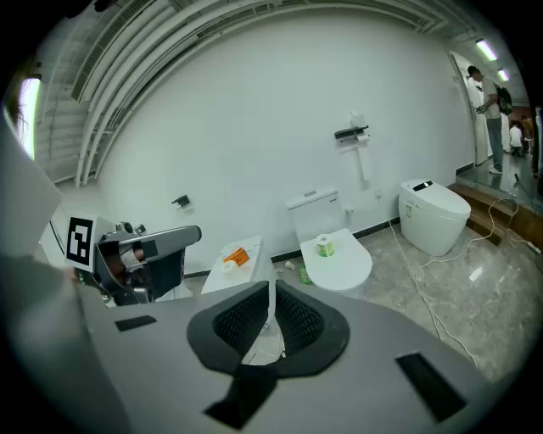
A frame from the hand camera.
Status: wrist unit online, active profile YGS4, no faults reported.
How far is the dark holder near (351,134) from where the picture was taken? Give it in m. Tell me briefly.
It's 0.861 m away.
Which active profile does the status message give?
The active profile is YGS4.
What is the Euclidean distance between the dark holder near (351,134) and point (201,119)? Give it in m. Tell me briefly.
I get 1.325 m.
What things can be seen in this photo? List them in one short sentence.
There are white toilets, a roll with green on it, an orange item, a wall-mounted paper holder, a white cable, wooden steps, a black gripper and some people in the background.
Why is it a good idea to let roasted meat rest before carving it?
Resting helps the meat keep its juices, so less runs out when it is cut.
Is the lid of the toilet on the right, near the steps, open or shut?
Shut
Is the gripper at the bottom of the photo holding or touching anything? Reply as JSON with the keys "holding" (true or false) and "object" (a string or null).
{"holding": false, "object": null}
